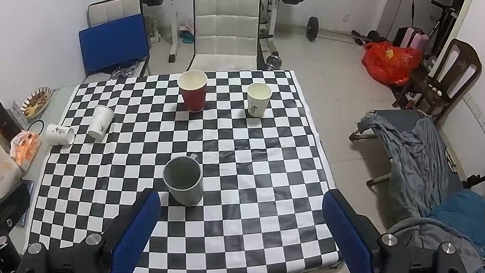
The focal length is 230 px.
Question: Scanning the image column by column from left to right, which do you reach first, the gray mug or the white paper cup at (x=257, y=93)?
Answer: The gray mug

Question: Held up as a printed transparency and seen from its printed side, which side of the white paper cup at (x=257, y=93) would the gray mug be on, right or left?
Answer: Left

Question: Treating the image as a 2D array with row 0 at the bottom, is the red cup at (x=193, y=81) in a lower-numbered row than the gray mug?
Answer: No

